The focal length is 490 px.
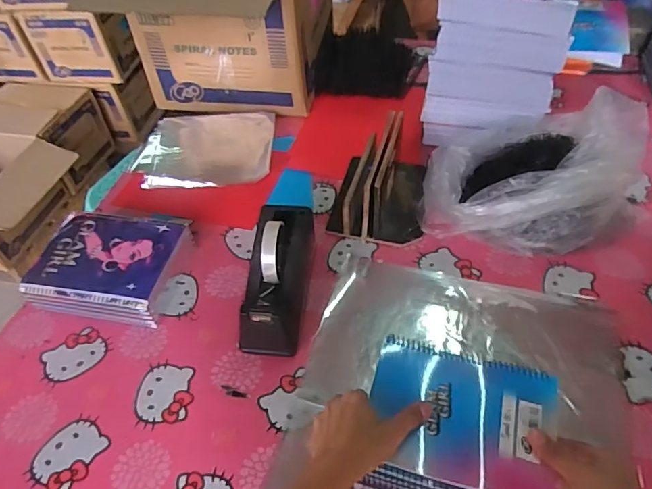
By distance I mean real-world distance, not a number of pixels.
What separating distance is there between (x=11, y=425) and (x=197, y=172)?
0.747 meters

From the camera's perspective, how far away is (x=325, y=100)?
108.5 centimetres

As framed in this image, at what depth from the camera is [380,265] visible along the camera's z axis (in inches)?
30.15

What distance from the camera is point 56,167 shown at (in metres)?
1.928

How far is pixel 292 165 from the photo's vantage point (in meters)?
0.954

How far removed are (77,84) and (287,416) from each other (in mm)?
2243

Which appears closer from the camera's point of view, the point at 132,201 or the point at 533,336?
the point at 533,336

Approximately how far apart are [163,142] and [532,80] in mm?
713

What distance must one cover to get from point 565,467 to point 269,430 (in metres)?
0.322

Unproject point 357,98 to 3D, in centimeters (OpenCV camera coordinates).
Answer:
(7.1, -33.0, 111.1)

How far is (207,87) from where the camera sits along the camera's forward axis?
3.458 ft

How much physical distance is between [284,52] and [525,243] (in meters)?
0.564

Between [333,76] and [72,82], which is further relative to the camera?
[72,82]

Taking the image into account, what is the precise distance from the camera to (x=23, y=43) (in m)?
2.230

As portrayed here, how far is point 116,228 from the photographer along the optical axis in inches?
30.13

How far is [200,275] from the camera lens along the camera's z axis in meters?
0.772

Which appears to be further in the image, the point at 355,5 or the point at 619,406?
the point at 355,5

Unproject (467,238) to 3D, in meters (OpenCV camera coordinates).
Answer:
(0.219, -0.009, 0.767)

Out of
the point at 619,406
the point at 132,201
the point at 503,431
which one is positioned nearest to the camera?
the point at 503,431

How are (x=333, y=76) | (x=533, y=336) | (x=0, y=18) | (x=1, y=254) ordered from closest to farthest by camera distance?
(x=533, y=336) → (x=333, y=76) → (x=1, y=254) → (x=0, y=18)

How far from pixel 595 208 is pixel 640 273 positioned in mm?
130

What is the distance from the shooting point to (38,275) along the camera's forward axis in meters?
0.716

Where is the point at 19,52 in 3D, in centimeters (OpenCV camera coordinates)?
(-142.6, -89.6, 227.5)
